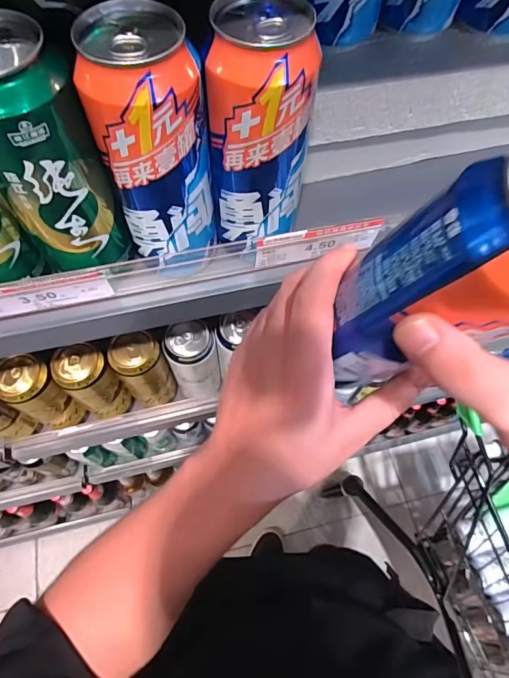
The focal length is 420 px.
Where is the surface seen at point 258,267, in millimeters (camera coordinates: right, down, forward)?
(3, -58, 338)

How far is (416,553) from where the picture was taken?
1.04 m

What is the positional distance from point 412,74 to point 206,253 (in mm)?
201

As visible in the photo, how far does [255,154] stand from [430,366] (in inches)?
6.27

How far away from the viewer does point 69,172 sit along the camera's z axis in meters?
0.23

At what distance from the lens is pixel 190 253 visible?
12.22 inches

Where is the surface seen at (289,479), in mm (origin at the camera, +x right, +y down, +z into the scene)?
(21, 82, 247)

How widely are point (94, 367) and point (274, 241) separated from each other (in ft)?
0.99

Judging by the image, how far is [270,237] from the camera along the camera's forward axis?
30.9 cm

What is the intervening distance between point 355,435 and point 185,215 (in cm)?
17.5

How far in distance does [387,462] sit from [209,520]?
1426mm

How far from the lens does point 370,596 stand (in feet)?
1.43

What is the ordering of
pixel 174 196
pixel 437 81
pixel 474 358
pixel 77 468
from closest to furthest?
pixel 474 358 → pixel 174 196 → pixel 437 81 → pixel 77 468

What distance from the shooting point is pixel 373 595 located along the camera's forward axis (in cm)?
44.1

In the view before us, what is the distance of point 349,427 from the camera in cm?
24.2

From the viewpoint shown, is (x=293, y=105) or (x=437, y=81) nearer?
(x=293, y=105)

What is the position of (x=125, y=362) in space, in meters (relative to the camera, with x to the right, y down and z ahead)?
(-0.154, 0.028, 0.504)

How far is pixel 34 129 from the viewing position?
0.663 feet

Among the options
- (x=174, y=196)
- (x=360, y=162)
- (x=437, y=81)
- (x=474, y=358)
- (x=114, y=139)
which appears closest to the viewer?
(x=474, y=358)

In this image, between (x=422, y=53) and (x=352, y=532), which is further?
(x=352, y=532)

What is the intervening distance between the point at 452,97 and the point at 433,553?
98.6 cm

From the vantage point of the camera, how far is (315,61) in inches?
8.48

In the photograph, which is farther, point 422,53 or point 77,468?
point 77,468
